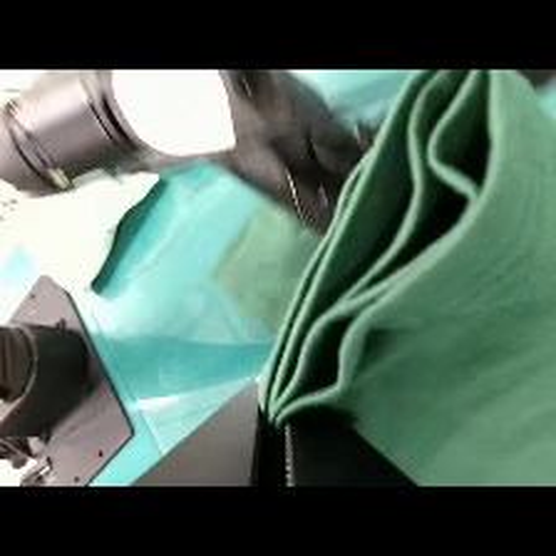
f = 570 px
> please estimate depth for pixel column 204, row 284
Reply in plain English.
About 0.591 m from the camera.
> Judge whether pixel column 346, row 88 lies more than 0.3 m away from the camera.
yes
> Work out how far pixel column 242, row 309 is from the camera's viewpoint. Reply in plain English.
Estimated at 0.556 m.
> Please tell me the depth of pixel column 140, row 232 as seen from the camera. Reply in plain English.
Maybe 0.665 m.
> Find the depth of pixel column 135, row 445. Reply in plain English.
Its depth is about 0.629 m.
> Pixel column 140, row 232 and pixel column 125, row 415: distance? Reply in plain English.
My estimate is 0.213 m.
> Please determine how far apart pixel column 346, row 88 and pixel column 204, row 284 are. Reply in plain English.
approx 0.232 m
